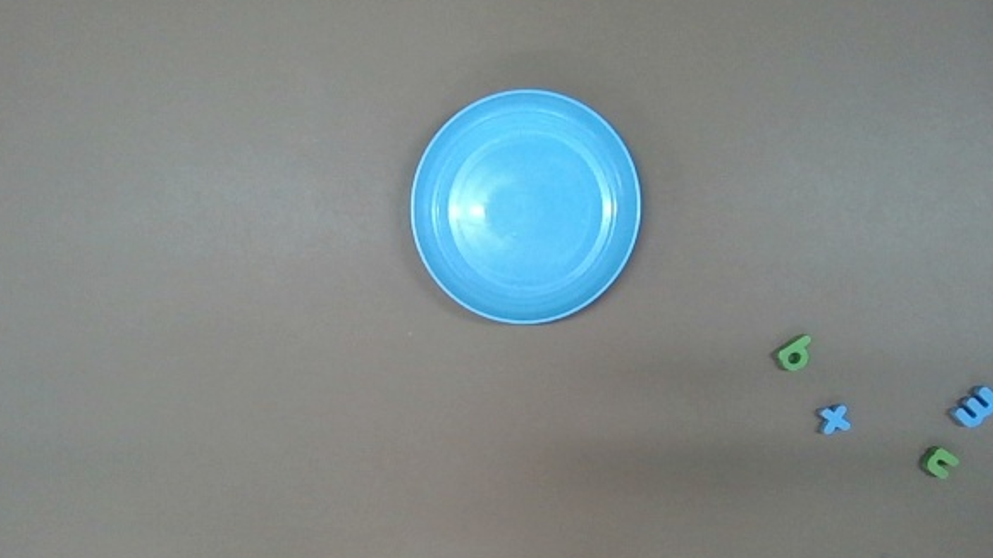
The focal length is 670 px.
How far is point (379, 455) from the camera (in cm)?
63.8
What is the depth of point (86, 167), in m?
0.610
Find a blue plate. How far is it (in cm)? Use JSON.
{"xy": [525, 188], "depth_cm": 59.3}
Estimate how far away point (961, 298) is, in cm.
59.9
